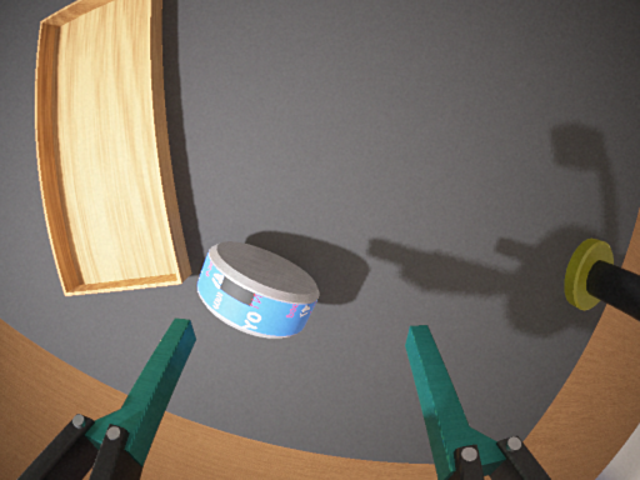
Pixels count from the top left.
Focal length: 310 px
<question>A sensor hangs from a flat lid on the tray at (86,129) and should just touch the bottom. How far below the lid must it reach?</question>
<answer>2.4 centimeters</answer>
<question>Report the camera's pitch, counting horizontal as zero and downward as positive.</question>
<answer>77°</answer>
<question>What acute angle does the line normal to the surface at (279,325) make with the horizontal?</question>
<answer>61°</answer>
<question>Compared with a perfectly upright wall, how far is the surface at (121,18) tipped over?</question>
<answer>90°</answer>
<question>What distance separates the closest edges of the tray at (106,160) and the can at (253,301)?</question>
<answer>2.5 centimeters</answer>
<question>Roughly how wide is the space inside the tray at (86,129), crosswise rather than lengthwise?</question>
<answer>13.1 centimeters</answer>
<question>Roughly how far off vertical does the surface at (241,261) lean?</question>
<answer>0°</answer>
